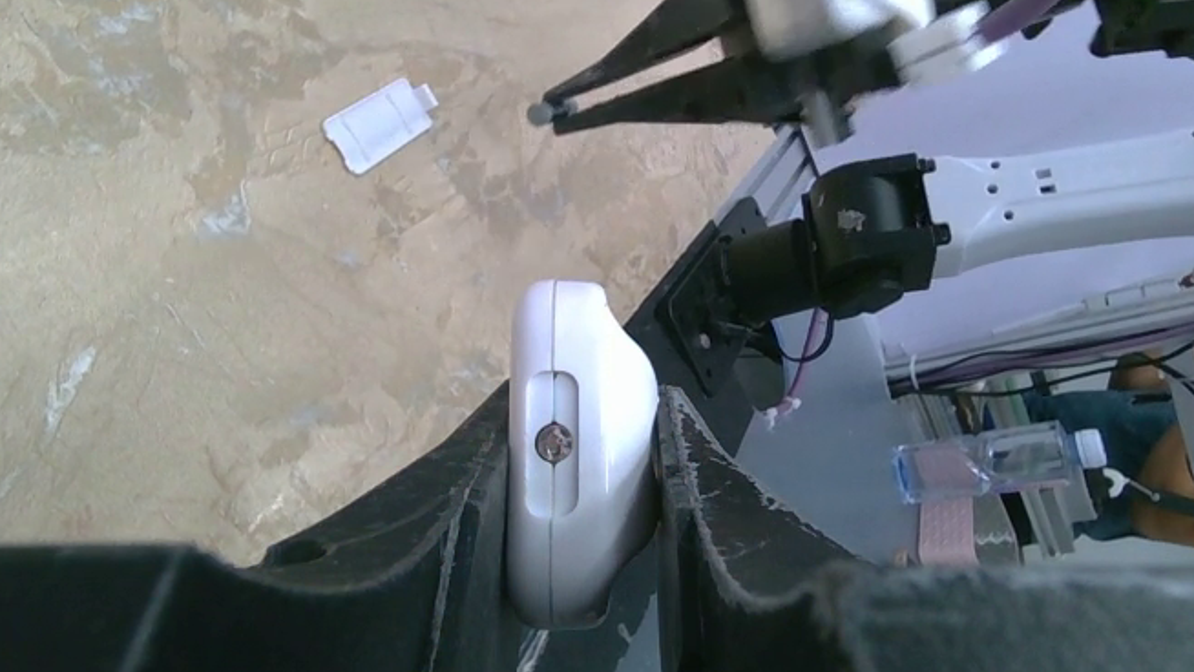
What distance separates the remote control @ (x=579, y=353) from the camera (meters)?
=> 0.110 m
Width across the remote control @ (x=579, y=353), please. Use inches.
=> 0.8 in
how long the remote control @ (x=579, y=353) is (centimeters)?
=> 4.7 cm
